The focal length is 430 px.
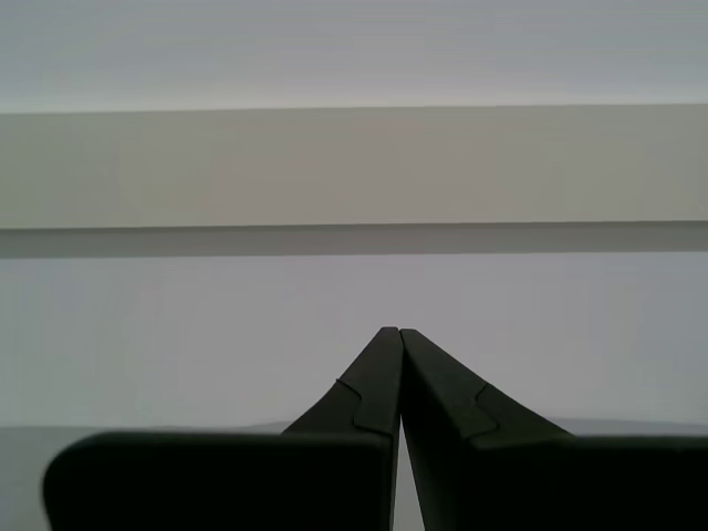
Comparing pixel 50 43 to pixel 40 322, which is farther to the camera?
pixel 40 322

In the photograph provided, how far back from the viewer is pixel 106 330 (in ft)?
1.621

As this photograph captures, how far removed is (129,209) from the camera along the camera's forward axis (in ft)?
1.394

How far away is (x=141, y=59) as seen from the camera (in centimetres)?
40.5

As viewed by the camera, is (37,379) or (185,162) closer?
(185,162)

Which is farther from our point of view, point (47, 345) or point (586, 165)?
point (47, 345)

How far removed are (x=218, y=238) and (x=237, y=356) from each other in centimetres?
14.0

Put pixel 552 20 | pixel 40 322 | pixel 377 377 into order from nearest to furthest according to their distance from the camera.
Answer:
pixel 377 377, pixel 552 20, pixel 40 322

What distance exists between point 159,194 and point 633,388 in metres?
0.560

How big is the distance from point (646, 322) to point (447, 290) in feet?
0.744

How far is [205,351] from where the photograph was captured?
0.497 m

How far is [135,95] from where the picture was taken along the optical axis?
1.352 ft

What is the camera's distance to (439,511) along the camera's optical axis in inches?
2.76

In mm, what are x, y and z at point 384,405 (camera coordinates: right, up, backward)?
(4, -21, -65)

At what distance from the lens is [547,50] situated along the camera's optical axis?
1.287ft

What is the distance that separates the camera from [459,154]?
39.6 cm

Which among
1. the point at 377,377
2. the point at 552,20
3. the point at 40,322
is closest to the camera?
the point at 377,377

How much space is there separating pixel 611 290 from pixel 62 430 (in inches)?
26.17

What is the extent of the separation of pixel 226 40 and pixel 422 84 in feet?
0.618

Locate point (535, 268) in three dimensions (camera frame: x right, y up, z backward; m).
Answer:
(0.190, -0.001, -0.465)

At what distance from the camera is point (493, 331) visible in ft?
1.579

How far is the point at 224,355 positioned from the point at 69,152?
26.1cm

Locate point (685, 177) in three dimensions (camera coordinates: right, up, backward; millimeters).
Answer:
(311, 86, -406)
